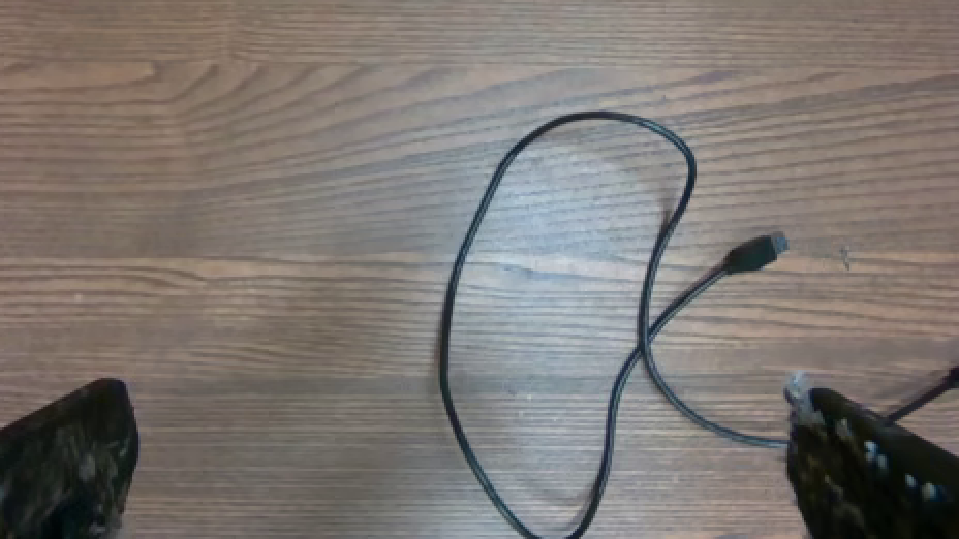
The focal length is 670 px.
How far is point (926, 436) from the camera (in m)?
0.405
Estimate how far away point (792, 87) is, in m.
0.440
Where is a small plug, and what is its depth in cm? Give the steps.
Position in the image: (759, 250)
Edges: (724, 269), (783, 240)
Apparent span = √((783 - 724)² + (269 - 240)²) = 66 px
Actual span ≈ 4.2 cm
Distance = focal length · actual span / apparent span = 670 · 4.2 / 66 = 42.6 cm
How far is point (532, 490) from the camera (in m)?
0.389
